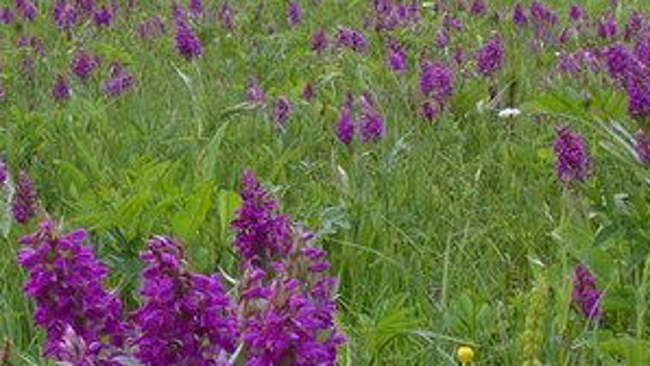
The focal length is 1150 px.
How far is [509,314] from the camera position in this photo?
2204 mm

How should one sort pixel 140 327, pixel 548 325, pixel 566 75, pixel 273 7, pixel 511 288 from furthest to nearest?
pixel 273 7
pixel 566 75
pixel 511 288
pixel 548 325
pixel 140 327

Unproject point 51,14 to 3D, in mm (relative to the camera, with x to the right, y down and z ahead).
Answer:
(-1444, -893, 6086)

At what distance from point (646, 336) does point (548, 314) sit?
220 millimetres

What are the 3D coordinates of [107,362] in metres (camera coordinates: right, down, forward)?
(-0.23, 0.19, 1.26)

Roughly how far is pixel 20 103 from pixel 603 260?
2.43m

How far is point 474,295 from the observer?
2318 mm

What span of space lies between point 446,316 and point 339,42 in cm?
304

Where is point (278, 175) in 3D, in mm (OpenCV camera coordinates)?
(-125, -21, 3079)

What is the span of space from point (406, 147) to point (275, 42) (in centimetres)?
183

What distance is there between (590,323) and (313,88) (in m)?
2.14

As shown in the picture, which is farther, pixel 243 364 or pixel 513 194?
pixel 513 194

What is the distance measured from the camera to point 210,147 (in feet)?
9.39

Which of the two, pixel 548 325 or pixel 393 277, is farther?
pixel 393 277

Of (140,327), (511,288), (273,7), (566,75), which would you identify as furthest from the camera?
(273,7)

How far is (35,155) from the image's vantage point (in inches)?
131

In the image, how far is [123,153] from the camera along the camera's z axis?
3.34m

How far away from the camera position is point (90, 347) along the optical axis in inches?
49.1

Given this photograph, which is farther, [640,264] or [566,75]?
[566,75]

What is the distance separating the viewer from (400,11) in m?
5.64

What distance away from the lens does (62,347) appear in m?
1.22

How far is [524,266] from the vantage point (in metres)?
2.57

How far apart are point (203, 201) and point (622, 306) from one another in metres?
0.83
